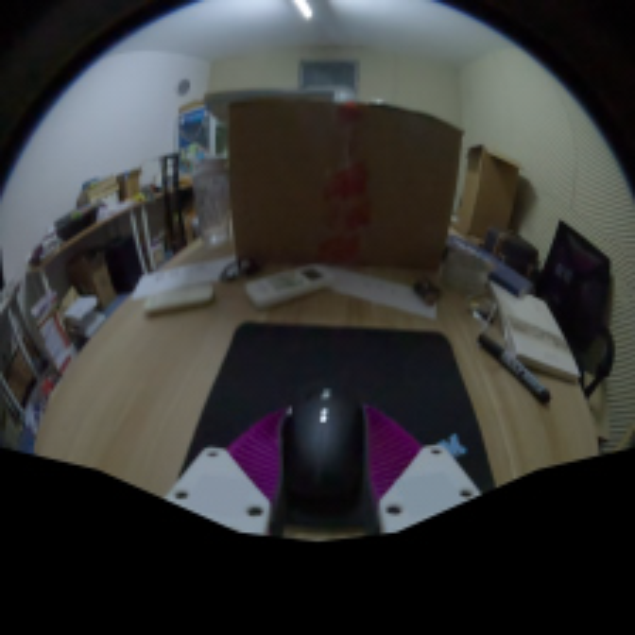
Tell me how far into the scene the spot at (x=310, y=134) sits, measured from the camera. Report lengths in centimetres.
Relative to the camera, the spot at (x=310, y=134) sits at a depth of 30.9 cm.
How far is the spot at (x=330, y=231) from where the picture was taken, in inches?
From where the picture was taken, the spot at (x=330, y=231) is about 16.3 in away.
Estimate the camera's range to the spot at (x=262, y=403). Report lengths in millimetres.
The camera is separated from the spot at (x=262, y=403) by 210 mm.
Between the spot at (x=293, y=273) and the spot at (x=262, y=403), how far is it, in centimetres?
The distance separating the spot at (x=262, y=403) and the spot at (x=293, y=273) is roughly 23.3 cm.
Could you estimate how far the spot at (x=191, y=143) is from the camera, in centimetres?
From the viewpoint of this photo, the spot at (x=191, y=143) is 245.6 cm away.
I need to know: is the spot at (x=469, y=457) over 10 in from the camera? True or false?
False
